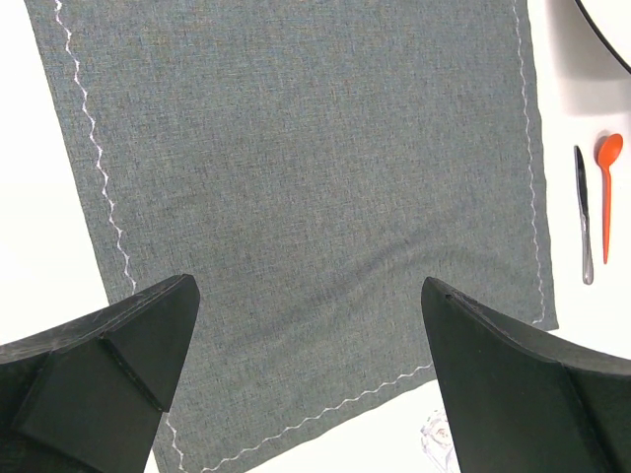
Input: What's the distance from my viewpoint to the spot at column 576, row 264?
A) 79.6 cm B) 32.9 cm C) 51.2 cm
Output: C
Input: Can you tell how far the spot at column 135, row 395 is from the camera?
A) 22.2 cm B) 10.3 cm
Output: B
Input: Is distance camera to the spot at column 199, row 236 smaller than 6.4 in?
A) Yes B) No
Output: B
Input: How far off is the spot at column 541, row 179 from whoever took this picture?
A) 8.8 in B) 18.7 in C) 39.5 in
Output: B
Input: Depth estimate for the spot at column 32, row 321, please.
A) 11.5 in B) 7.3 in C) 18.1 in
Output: A
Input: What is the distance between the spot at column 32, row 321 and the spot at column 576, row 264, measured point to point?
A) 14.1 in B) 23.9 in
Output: B
